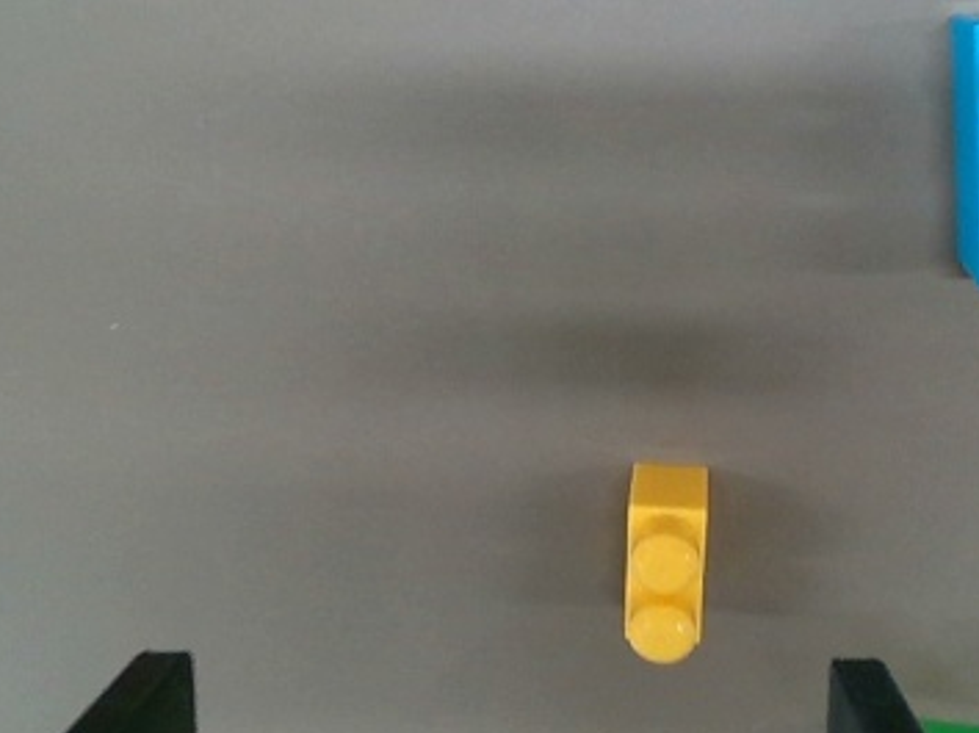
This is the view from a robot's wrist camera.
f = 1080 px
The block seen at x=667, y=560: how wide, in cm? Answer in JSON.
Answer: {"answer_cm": 3.0}
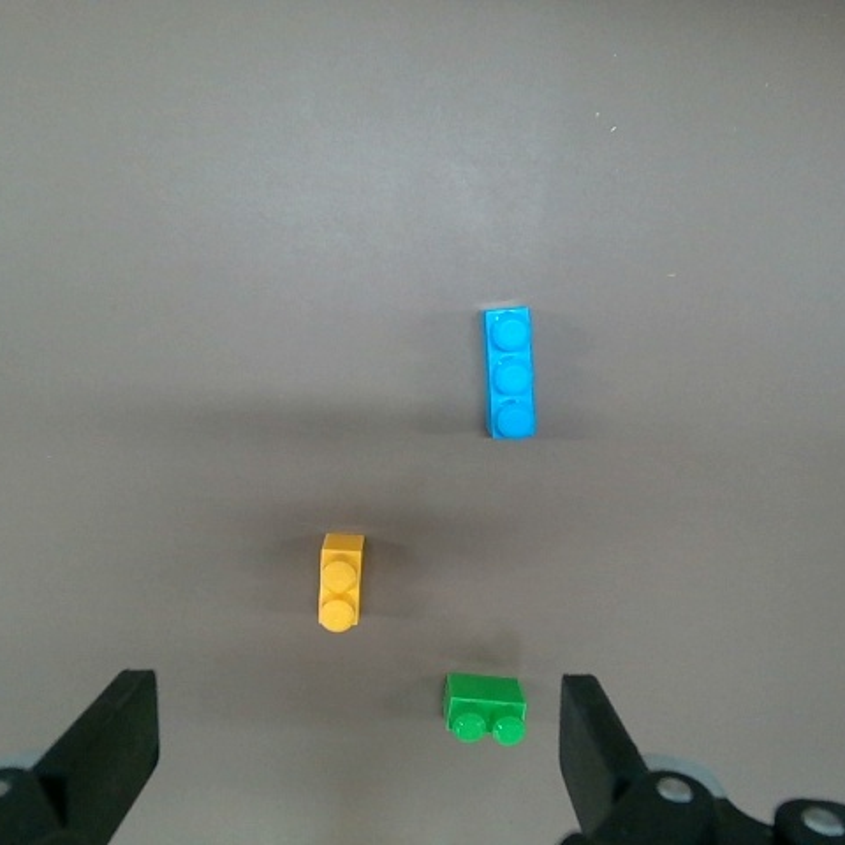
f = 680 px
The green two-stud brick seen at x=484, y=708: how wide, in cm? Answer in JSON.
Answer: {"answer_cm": 6.7}
